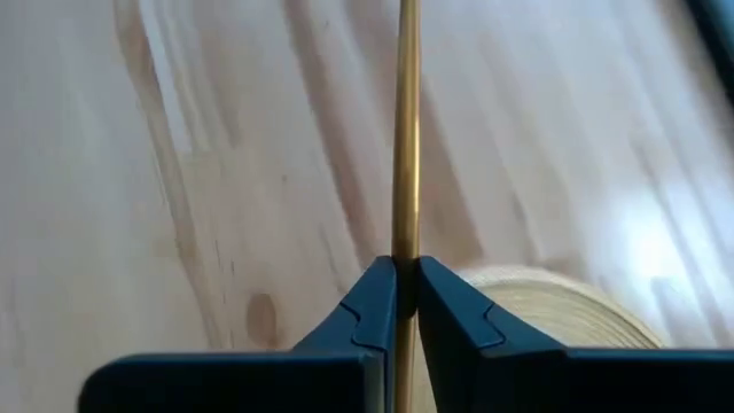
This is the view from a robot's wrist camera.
- Give the depth of the spot at pixel [267, 279] relative to the camera.
a: 4.3 inches b: 1.1 inches c: 2.2 inches d: 8.4 inches
- d: 8.4 inches
- Depth estimate for the spot at pixel [693, 174], please.
a: 13.2 inches b: 26.3 inches
- a: 13.2 inches
- the depth at the spot at pixel [96, 127]?
a: 8.0 inches b: 4.5 inches
- a: 8.0 inches
- Does the spot at pixel [17, 242] sit beyond the 4 inches mark from the camera?
a: No b: Yes
- b: Yes
- What's the camera's distance to the spot at pixel [213, 73]?
a: 8.9 inches b: 14.9 inches c: 5.4 inches
- a: 8.9 inches
